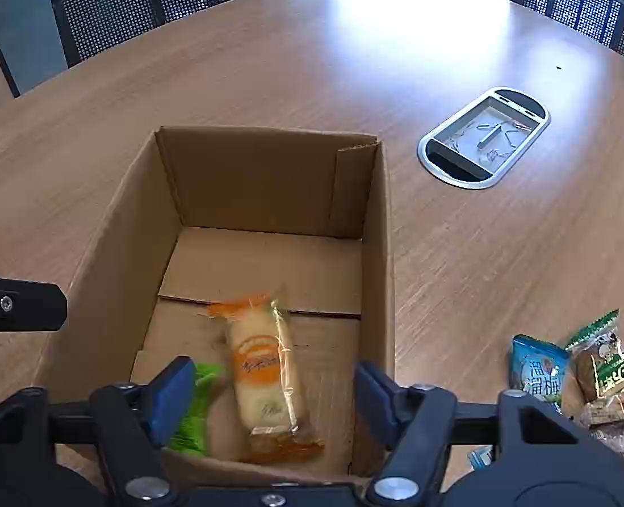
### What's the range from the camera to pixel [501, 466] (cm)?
5.9cm

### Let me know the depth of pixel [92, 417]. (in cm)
7.7cm

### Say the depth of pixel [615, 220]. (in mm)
355mm

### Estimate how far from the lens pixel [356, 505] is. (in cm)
5.4cm

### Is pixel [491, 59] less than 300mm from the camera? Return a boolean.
False

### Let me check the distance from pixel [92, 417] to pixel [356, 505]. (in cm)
5.8cm

